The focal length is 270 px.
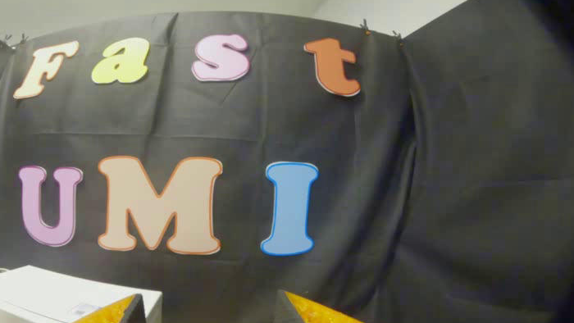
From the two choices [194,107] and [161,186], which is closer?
[161,186]

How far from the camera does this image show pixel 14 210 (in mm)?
507

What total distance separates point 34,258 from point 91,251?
26.6 centimetres

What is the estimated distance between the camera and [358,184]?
79.3 cm

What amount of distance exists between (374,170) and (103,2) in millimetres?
2056

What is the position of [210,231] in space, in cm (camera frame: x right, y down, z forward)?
(-20.5, 21.9, 67.1)

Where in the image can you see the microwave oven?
(63,320)

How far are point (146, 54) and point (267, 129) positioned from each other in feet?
1.693

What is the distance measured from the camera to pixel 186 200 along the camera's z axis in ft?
2.195

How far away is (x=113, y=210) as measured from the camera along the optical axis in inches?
23.96

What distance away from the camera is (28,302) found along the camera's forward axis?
229mm

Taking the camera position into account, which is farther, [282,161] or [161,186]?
[282,161]

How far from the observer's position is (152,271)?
0.607 m

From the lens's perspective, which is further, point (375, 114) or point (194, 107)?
point (375, 114)

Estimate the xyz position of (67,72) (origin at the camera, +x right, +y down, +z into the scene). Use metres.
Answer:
(-0.756, -0.412, 0.657)

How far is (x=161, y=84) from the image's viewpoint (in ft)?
2.375

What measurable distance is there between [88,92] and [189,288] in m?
0.802

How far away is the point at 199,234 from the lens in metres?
0.662
